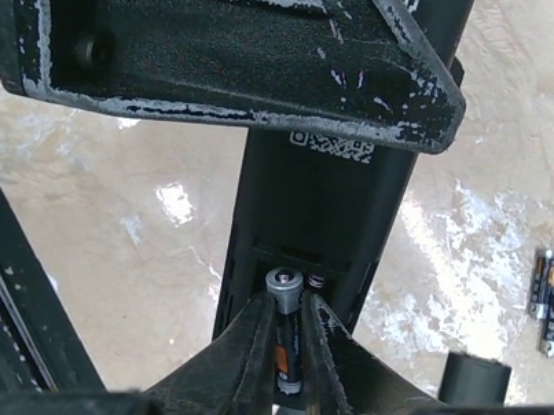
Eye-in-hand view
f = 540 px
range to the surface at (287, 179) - 12.6cm
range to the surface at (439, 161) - 33.8cm
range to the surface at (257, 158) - 12.6cm
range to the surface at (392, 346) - 33.7cm
